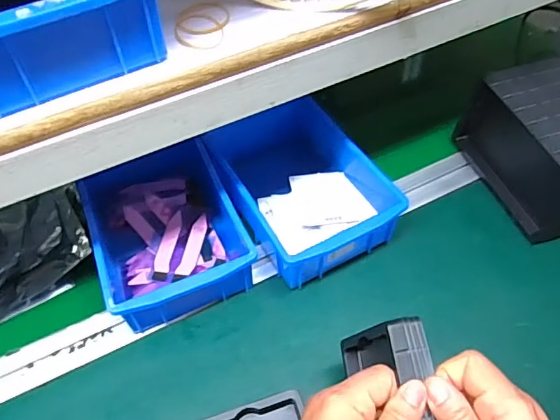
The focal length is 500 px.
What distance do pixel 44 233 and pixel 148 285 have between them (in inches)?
4.88

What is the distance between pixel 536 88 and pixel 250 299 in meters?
0.36

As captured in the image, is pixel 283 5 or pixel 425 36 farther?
pixel 425 36

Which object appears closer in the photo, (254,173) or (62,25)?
(62,25)

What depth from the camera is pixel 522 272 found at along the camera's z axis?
498mm

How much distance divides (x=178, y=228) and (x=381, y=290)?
0.21m

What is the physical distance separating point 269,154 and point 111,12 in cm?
30.7

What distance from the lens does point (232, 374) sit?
440 millimetres

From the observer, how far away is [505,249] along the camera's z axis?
51.6cm

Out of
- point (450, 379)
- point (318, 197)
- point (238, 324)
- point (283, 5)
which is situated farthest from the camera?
point (318, 197)

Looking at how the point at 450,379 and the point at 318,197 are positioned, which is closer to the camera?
the point at 450,379

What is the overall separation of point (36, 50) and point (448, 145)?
46.3 cm

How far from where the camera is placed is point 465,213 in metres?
0.55

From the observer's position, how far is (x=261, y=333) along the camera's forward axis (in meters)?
0.46

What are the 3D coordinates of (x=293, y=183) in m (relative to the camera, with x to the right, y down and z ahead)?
(0.014, -0.028, 0.533)

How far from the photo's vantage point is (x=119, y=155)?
0.35 m

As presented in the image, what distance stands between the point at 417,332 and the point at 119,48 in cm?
26.0

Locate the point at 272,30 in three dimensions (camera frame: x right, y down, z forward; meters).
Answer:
(-0.005, -0.127, 0.356)

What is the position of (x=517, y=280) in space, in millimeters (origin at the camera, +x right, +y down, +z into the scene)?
(233, 69, 494)

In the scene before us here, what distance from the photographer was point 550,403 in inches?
16.85

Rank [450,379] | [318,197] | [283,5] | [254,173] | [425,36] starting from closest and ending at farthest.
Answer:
[450,379], [283,5], [425,36], [318,197], [254,173]

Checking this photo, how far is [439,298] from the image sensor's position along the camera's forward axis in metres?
0.48

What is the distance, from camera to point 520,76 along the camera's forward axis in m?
0.53
